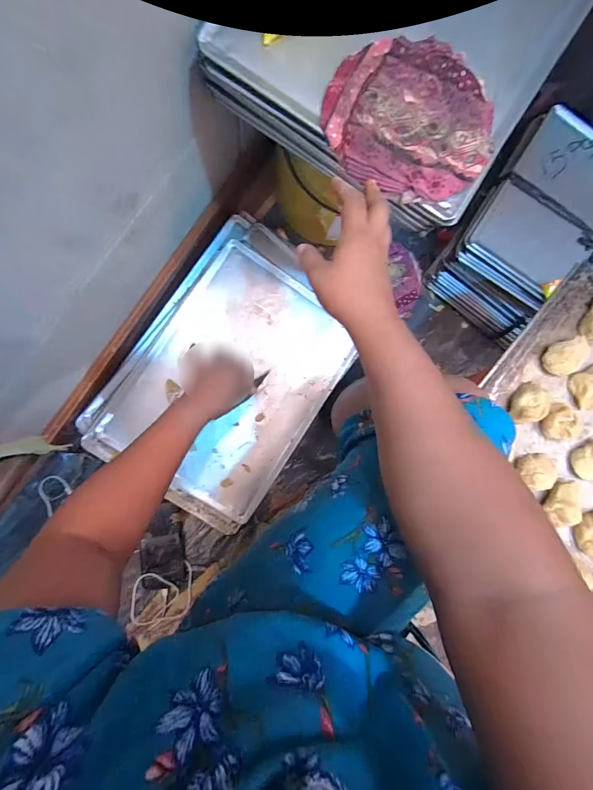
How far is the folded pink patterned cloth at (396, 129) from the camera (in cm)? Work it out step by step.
Opposite edges: (320, 119), (493, 119)
True size ≈ 18.1 cm
Apparent size = 493 - 320 = 173 px
Focal length ≈ 350 px
Distance = focal length · true size / apparent size = 350 · 18.1 / 173 = 36.6 cm
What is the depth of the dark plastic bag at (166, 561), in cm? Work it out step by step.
Opposite edges: (174, 533), (174, 585)
True size ≈ 10.8 cm
Apparent size = 585 - 533 = 52 px
Distance = focal length · true size / apparent size = 350 · 10.8 / 52 = 72.7 cm
